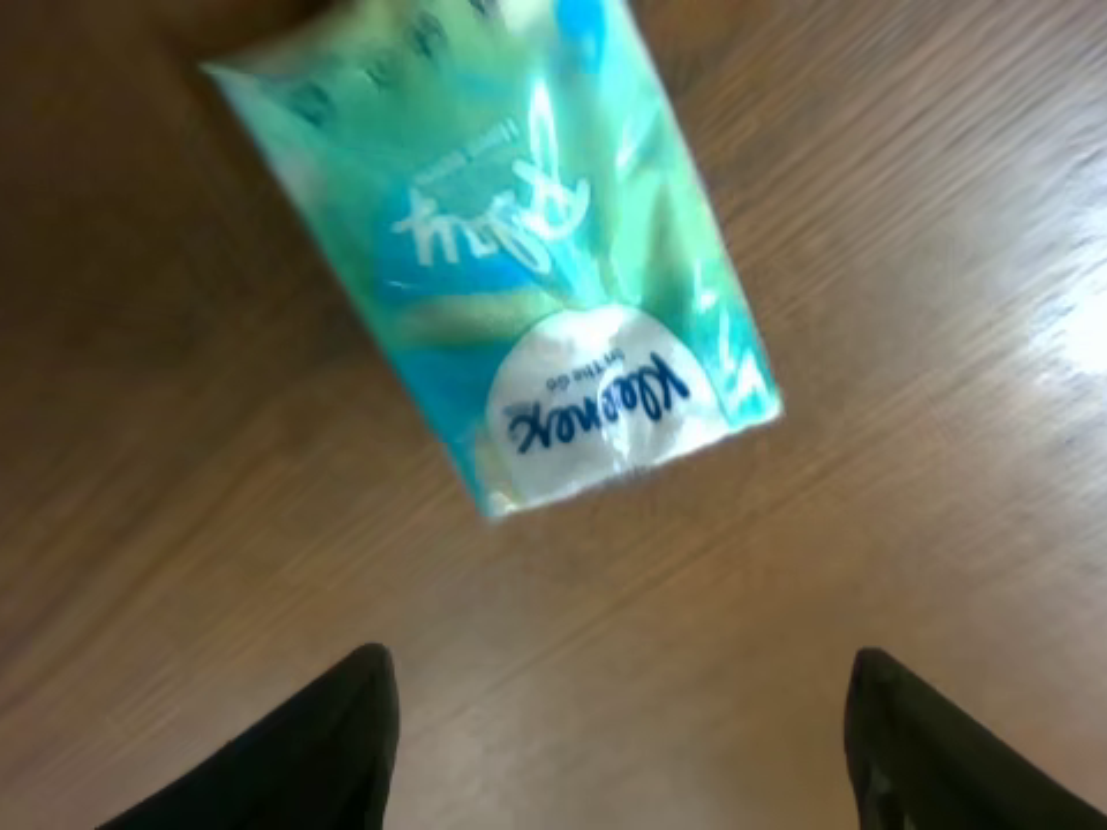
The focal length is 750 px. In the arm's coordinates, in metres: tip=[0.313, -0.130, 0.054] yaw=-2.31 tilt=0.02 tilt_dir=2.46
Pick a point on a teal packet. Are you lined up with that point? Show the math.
Teal packet: at (462, 125)
Going straight down, the gripper lands at: (617, 455)
Gap right in the picture ≈ -0.022 m
Gap up in the picture ≈ 0.064 m
Picture right, in the arm's axes = (cos(yaw), sin(yaw)) = (cos(-2.31), sin(-2.31)) = (-0.674, -0.739)
Picture up, in the arm's axes = (-sin(yaw), cos(yaw)) = (0.739, -0.674)
Move = gap right × picture right + gap up × picture up = -0.022 × (-0.674, -0.739) + 0.064 × (0.739, -0.674) = (0.062, -0.027) m
Target = tip + move = (0.313, -0.130) + (0.062, -0.027) = (0.375, -0.157) m
Distance to move = √(0.062² + (-0.027)²) = 0.068 m
Lined up (within 0.02 m)? 0.068 ≥ 0.02, so no
